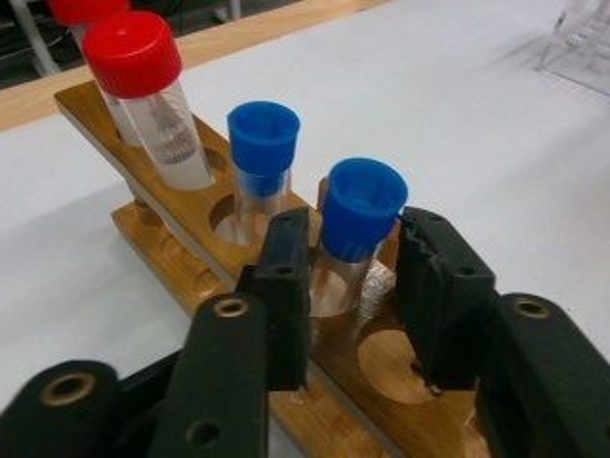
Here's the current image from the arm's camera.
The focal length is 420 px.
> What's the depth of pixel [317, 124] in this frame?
30 centimeters
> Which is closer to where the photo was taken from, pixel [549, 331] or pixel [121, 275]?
Pixel [549, 331]
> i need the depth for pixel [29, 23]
133 centimeters
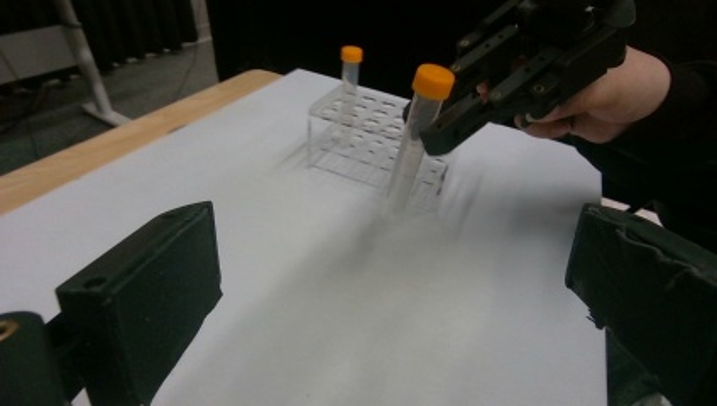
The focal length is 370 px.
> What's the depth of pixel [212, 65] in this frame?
225 centimeters
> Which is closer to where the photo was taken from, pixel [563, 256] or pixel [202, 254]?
Pixel [202, 254]
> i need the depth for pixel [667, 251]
6 centimeters
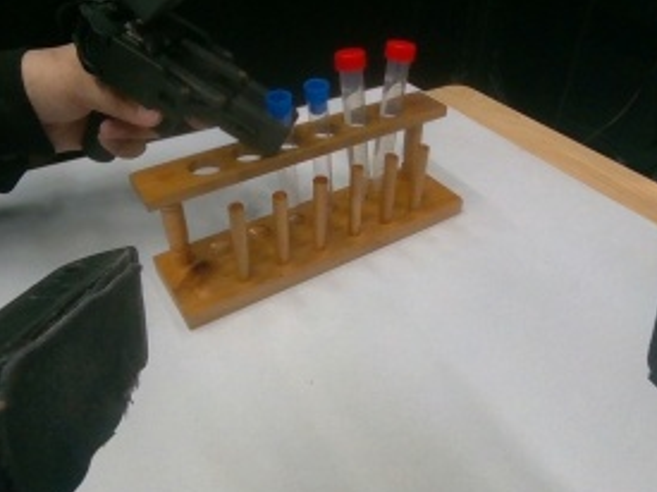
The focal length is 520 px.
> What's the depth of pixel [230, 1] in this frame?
113 centimeters
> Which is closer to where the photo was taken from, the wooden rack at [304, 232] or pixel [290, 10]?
The wooden rack at [304, 232]
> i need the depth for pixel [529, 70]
153 centimeters
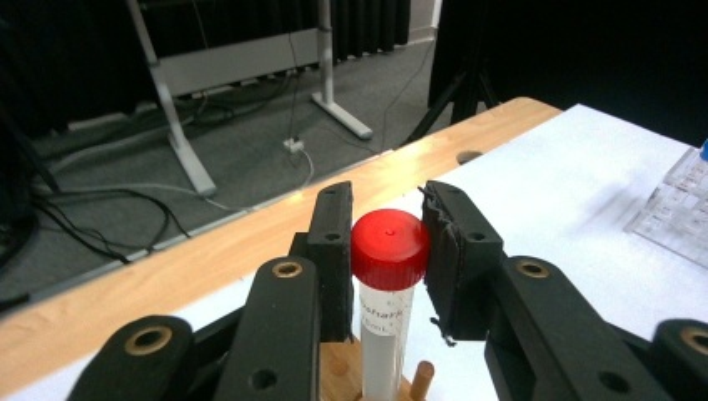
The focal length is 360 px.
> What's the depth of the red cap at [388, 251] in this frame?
9 centimeters
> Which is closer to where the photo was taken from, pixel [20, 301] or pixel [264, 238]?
Pixel [264, 238]
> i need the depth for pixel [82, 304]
33 centimeters
